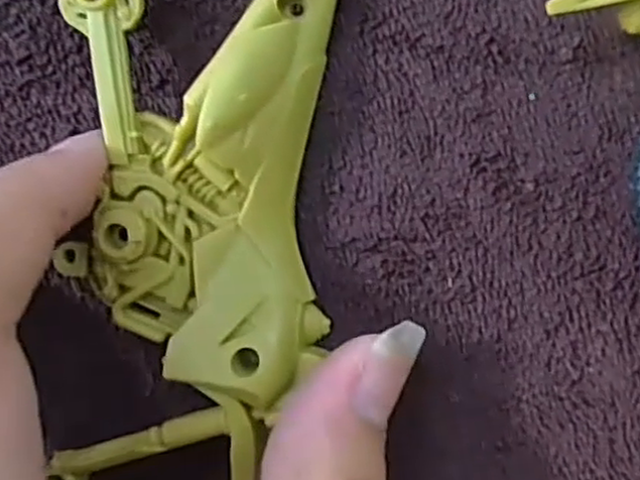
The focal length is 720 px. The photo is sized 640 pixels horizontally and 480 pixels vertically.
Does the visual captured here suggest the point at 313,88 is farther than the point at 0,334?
Yes

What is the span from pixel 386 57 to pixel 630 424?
0.251ft

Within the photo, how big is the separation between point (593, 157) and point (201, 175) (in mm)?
68

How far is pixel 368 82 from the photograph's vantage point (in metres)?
0.126

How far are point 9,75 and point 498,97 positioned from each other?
90 mm

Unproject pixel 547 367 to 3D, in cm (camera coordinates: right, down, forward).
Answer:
(4.0, 2.2, 12.3)

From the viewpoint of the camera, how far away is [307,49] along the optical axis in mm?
123

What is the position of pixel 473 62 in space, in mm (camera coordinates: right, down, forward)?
(27, -31, 122)

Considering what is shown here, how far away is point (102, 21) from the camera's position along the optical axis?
0.406ft

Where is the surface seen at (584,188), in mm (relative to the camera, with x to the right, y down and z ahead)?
(46, -9, 120)

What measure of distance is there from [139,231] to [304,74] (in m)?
0.039

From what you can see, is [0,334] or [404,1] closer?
[0,334]

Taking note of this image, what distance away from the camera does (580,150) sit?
120 millimetres

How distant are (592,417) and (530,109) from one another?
0.055 meters

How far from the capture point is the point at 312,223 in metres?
0.131

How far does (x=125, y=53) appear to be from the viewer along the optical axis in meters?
0.126

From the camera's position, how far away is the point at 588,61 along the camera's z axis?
0.387 feet

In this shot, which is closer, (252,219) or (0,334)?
(0,334)

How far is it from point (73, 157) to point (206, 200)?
2.2 centimetres

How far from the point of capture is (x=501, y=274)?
0.125 meters

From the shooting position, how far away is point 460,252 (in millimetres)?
126
